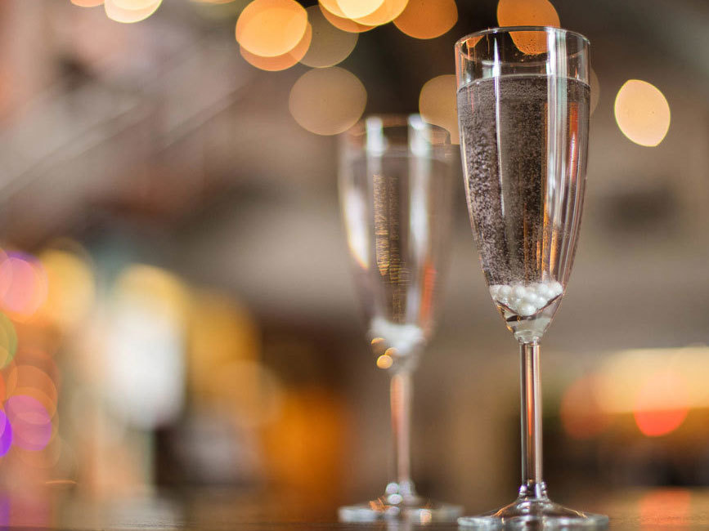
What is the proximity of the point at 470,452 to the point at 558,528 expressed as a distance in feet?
18.5

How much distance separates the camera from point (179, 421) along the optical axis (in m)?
5.80

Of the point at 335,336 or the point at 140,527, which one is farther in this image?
the point at 335,336

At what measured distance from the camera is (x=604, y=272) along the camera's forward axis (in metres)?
5.37

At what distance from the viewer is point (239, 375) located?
625 centimetres

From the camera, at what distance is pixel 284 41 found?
510 cm

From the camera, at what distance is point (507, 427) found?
5.89 m

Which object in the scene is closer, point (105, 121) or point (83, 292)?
point (105, 121)

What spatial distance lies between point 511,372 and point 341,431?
1.38m

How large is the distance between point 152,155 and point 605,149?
113 inches

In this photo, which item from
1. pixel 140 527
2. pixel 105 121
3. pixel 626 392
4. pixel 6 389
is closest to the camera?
pixel 140 527

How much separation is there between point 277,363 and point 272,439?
55 cm

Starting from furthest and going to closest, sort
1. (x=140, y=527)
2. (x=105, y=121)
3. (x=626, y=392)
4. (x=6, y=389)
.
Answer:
(x=626, y=392) > (x=6, y=389) > (x=105, y=121) > (x=140, y=527)

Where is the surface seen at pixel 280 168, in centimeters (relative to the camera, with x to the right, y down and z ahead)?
(-48, -64, 562)

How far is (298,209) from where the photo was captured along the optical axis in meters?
5.73

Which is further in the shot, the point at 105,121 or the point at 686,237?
the point at 686,237

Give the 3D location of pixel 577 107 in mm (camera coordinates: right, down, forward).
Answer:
(140, -100, 539)

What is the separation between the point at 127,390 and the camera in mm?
5545

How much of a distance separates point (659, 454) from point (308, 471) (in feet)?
8.30

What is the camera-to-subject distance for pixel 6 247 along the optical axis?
3332 millimetres

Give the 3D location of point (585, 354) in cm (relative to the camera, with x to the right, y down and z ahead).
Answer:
(147, 56, 545)

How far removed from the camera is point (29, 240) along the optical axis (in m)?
3.38

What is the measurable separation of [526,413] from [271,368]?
5.88 meters
